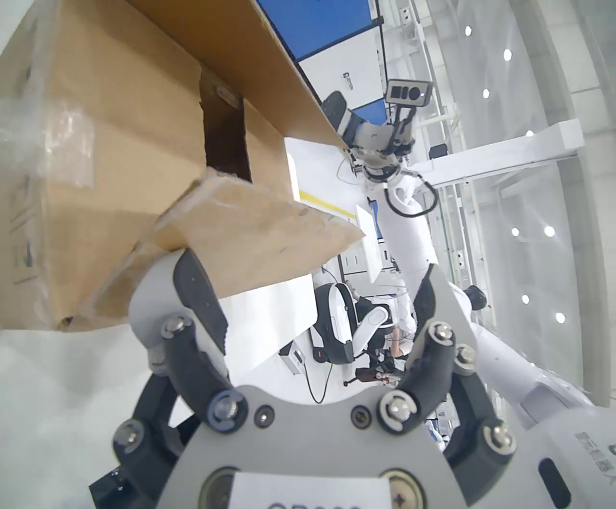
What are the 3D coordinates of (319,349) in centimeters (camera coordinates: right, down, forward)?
(5.7, 84.5, 202.9)

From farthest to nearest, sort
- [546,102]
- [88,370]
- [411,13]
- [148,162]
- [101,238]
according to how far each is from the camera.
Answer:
1. [411,13]
2. [546,102]
3. [88,370]
4. [148,162]
5. [101,238]

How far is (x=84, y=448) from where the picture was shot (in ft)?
0.670

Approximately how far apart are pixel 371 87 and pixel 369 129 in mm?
3722

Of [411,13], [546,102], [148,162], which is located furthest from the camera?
[411,13]

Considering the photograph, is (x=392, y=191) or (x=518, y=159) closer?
(x=392, y=191)

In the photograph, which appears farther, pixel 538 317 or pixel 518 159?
pixel 538 317

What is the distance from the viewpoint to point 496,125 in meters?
4.727

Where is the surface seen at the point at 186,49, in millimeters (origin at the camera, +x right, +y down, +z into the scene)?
(-123, -197, 207)

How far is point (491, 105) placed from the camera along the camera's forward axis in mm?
4708

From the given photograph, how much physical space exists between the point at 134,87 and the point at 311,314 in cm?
69.9

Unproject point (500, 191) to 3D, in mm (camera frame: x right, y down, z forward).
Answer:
(4623, -1549, 5470)

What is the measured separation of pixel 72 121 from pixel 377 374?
2.903 m

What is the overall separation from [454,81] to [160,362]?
7055 millimetres

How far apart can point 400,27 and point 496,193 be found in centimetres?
437.4

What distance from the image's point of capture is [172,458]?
0.211 ft

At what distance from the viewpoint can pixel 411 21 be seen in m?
4.372

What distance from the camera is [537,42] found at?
3.312 metres

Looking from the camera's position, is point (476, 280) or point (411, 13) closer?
point (411, 13)

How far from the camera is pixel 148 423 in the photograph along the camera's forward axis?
0.223 feet

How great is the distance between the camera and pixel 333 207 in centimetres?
354.8

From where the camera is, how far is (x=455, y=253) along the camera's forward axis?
19.739 ft

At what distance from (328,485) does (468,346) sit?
0.063m
